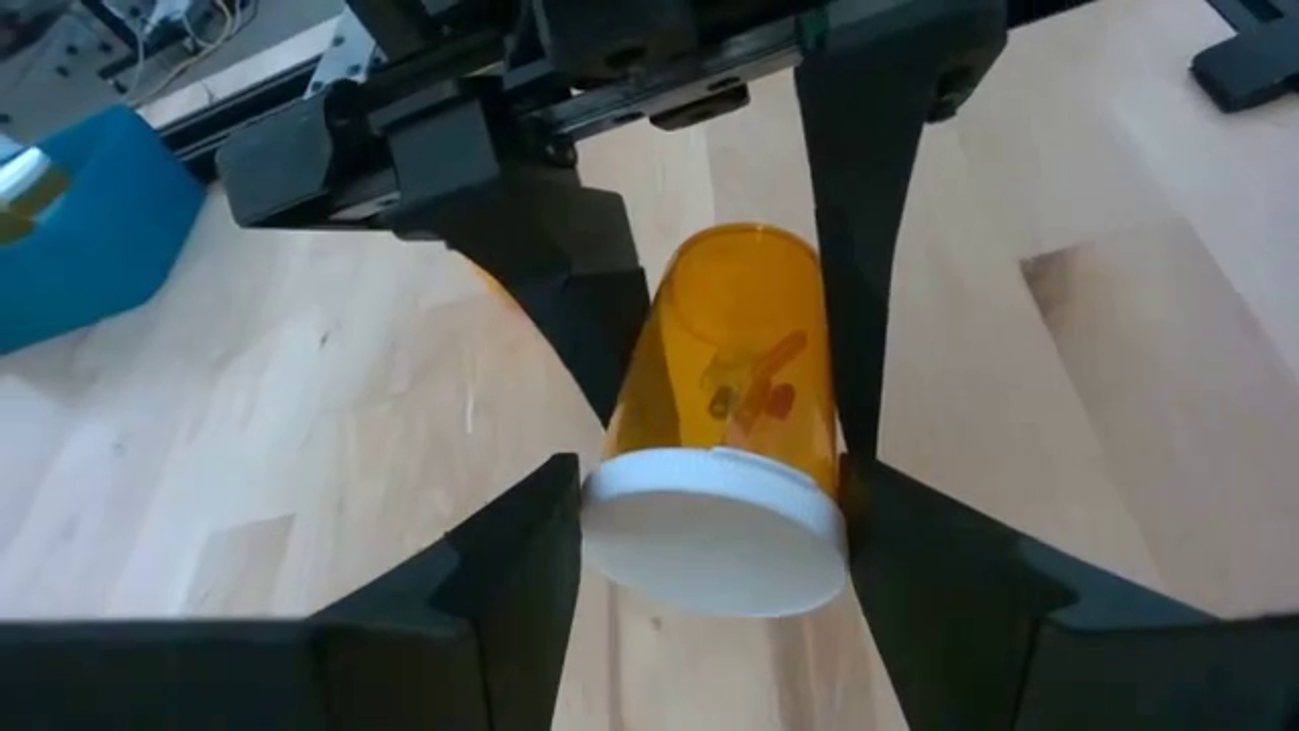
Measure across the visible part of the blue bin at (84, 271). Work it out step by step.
True span ≈ 14.3 cm
Opposite edges: (63, 331), (139, 119)
Span in the image = sqrt((139 - 63)^2 + (331 - 119)^2) = 225 px
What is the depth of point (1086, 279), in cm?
19.3
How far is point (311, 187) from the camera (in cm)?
12.0
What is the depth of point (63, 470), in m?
0.344
